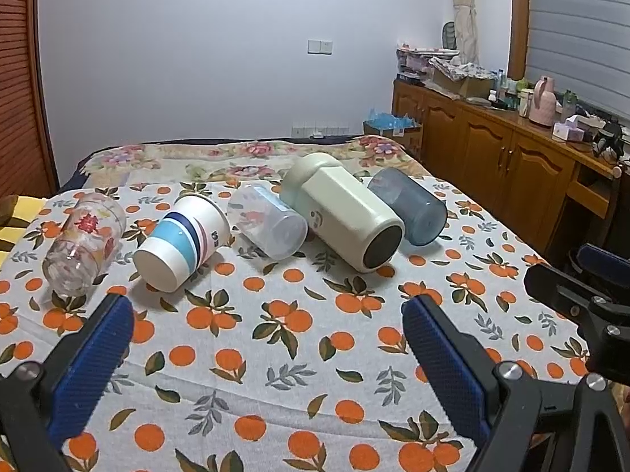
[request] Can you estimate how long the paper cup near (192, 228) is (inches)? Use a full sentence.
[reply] The real-world length of the paper cup near (192, 228) comes to approximately 4.0 inches.
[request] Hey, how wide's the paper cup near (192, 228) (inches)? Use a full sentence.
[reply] To fit around the paper cup near (192, 228), the fingers should spread 2.2 inches.
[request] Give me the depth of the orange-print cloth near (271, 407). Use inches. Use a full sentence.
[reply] The image puts the orange-print cloth near (271, 407) at a depth of 8.3 inches.
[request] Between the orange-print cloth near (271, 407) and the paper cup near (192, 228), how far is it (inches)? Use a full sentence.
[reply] The Euclidean distance from the paper cup near (192, 228) to the orange-print cloth near (271, 407) measures 6.9 inches.
